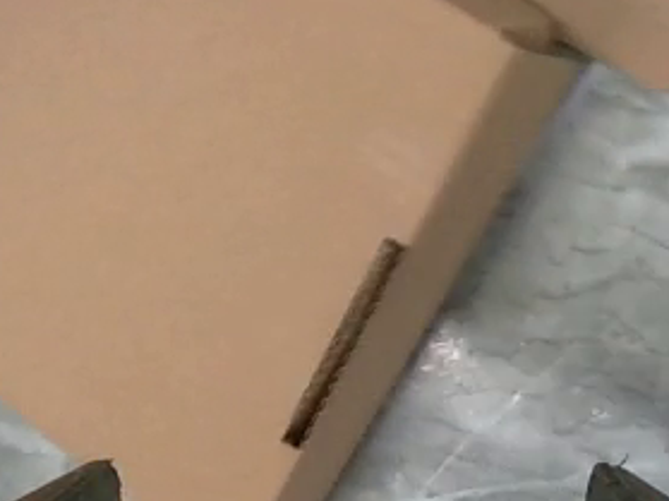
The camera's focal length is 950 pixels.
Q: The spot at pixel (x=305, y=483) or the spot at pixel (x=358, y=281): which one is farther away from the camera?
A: spot at pixel (x=305, y=483)
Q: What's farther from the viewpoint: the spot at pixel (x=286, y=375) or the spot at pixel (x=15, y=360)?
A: spot at pixel (x=15, y=360)
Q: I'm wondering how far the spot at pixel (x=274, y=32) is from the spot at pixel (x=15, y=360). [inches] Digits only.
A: 4.0
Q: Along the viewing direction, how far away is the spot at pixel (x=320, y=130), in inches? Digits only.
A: 7.0
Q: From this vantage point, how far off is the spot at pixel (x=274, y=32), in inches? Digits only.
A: 7.0
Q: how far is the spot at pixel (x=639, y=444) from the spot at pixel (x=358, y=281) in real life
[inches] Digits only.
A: 2.8
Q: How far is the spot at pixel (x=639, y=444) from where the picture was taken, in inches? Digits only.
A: 7.7
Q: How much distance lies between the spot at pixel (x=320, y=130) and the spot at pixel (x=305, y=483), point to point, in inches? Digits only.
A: 3.1
